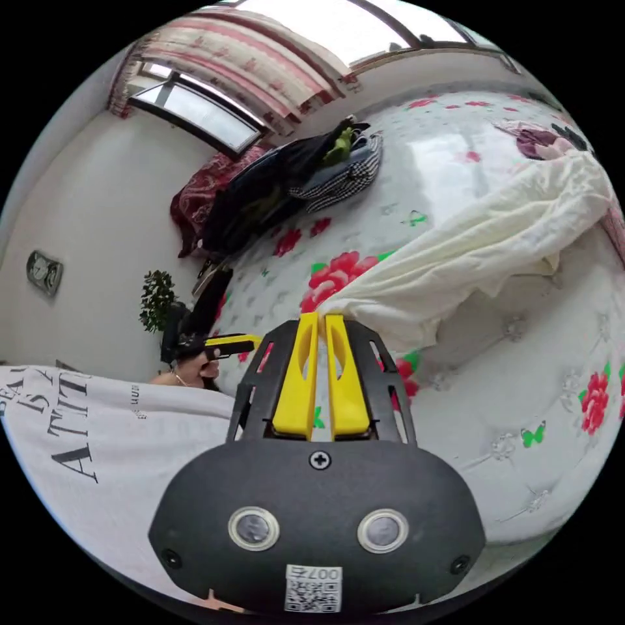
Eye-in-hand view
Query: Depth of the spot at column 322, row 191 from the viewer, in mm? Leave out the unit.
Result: 492
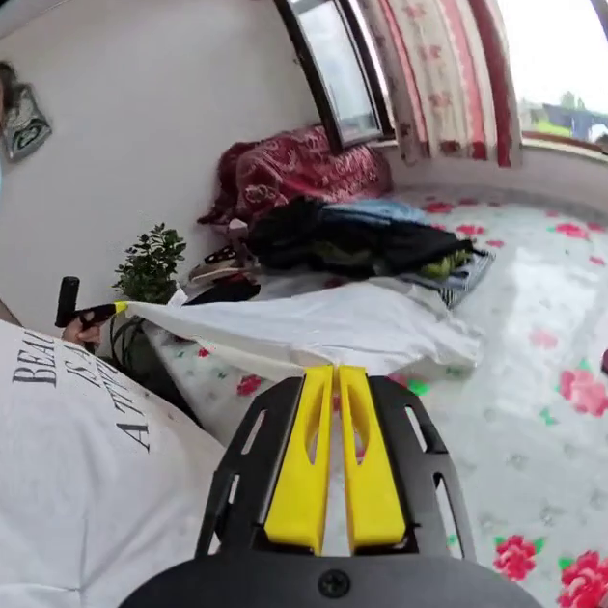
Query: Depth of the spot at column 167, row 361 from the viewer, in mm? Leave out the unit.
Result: 1014
